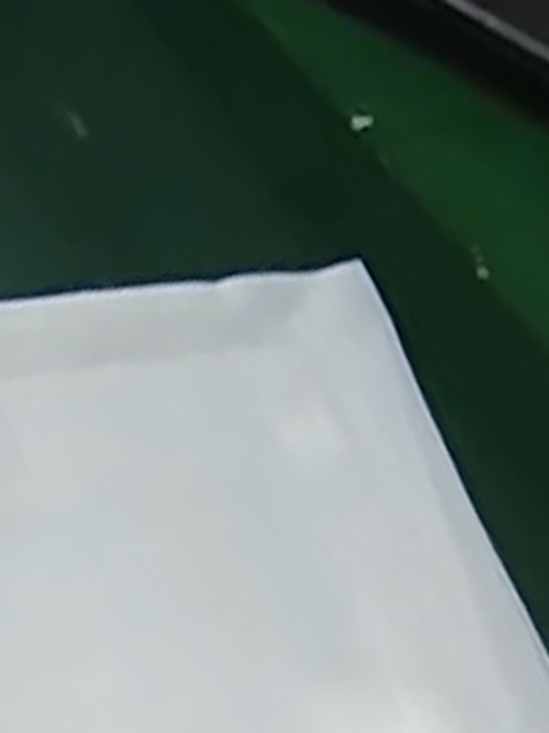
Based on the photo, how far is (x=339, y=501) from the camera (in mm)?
341

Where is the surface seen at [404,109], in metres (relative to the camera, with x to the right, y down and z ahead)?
(0.046, -0.091, 0.495)

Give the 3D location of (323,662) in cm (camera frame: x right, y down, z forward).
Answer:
(1.1, 6.6, 31.0)

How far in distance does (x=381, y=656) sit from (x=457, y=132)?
23.0cm

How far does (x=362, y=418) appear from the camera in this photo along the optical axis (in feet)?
1.179

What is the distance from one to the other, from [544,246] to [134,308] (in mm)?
147

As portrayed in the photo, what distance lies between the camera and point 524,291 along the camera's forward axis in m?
0.439

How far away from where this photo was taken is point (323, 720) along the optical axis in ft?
0.987

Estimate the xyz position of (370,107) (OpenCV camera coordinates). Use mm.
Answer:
(34, -92, 496)

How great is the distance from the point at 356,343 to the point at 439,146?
13.2 cm

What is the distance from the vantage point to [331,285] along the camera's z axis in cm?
38.9

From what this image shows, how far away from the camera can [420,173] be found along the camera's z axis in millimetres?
479

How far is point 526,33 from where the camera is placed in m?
0.519

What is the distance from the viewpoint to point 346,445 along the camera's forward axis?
35.3 cm

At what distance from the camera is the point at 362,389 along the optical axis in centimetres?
36.6

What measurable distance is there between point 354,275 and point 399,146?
0.112m
